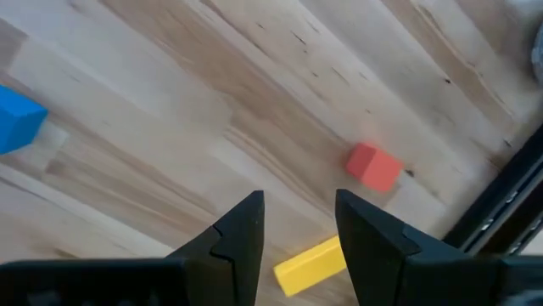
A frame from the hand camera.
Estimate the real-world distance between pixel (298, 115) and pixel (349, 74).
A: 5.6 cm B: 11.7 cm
A
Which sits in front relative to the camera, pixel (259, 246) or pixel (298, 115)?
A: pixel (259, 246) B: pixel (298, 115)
A
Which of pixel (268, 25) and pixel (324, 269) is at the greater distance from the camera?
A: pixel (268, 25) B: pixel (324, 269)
B
